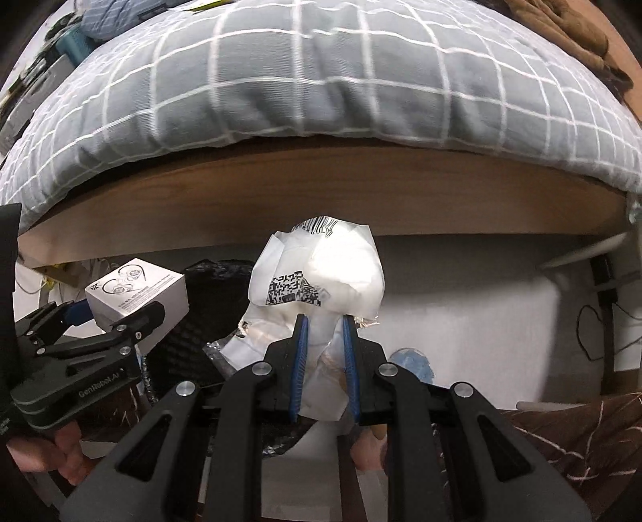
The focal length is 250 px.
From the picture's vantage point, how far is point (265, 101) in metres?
0.12

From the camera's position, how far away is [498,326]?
0.52m

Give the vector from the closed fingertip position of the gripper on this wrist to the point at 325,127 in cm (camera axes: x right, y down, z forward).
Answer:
(-0.2, -11.9, 0.6)

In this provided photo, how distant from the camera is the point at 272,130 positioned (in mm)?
137

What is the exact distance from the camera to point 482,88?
0.11 meters

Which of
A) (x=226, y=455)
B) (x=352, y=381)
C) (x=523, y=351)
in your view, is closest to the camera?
(x=226, y=455)

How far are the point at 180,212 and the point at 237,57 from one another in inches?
7.66

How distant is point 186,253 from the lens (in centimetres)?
60.6

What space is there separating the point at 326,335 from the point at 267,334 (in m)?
0.03

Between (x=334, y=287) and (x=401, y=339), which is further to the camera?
(x=401, y=339)

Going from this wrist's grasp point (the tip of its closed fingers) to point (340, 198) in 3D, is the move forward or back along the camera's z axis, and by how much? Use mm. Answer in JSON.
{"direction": "forward", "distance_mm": 117}

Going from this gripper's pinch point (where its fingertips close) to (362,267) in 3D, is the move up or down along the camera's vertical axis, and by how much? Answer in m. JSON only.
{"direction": "up", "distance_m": 0.034}

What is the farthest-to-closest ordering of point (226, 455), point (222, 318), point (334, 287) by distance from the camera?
point (222, 318), point (334, 287), point (226, 455)

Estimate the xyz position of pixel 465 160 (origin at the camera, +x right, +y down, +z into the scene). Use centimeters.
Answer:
(12.5, -9.1, 18.4)

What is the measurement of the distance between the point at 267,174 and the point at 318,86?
10.2cm

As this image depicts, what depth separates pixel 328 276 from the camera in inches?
4.73

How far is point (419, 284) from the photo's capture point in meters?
0.56

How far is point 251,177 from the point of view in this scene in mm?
204

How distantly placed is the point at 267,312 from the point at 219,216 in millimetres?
184

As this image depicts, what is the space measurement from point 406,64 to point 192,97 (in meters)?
0.13

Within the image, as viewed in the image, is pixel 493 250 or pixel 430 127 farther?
pixel 493 250

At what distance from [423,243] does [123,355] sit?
618 mm

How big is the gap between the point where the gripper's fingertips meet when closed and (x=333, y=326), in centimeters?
1.3

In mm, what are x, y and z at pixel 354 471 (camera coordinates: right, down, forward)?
(46, 352, 303)

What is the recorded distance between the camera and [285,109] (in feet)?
0.40

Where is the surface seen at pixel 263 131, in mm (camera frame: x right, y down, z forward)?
(-39, -82, 136)

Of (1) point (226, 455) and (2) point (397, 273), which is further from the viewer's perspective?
(2) point (397, 273)
